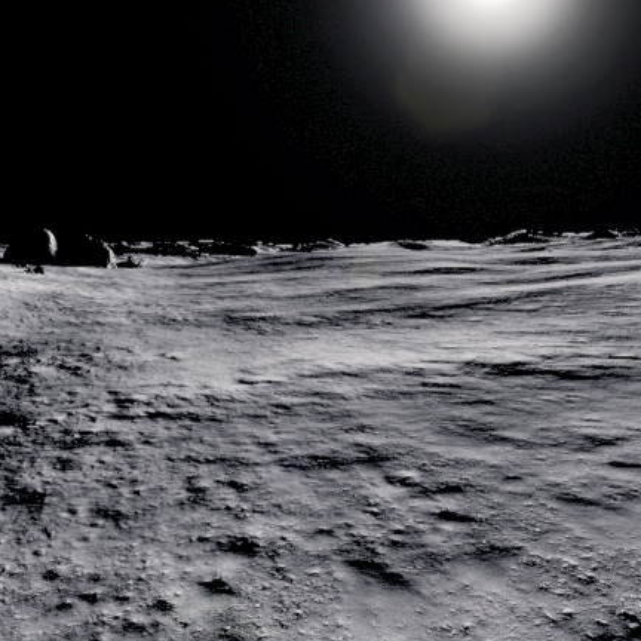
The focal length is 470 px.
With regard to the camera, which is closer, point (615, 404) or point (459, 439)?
point (459, 439)

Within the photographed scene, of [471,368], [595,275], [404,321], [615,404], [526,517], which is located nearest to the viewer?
[526,517]

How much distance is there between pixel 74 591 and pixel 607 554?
8167 mm

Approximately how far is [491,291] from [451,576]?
36885 mm

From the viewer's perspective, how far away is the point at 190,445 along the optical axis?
13.0 meters

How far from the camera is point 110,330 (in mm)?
34319

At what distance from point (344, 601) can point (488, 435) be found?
6830 millimetres

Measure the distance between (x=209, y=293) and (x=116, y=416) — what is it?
43154 mm

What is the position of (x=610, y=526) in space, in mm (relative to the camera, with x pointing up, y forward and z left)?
(-3391, 7450, -4761)

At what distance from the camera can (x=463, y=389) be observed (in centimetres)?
1612

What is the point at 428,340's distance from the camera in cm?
2546

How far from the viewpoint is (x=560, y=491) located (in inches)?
342

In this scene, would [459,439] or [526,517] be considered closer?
[526,517]

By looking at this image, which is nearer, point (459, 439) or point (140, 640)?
point (140, 640)

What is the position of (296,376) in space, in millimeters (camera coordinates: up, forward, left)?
(-2437, 19982, 1015)

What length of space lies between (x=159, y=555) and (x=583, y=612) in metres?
6.51

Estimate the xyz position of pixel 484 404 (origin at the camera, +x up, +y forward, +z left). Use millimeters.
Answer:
(-2616, 14251, -5025)

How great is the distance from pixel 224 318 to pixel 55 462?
2547 cm

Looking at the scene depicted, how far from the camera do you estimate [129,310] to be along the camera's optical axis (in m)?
43.5

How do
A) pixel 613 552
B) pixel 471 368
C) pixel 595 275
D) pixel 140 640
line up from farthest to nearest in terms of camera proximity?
1. pixel 595 275
2. pixel 471 368
3. pixel 613 552
4. pixel 140 640

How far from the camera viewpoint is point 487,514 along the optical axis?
8163 millimetres

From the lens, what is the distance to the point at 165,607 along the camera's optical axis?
6.62m

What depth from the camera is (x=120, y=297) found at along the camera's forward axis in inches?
2132
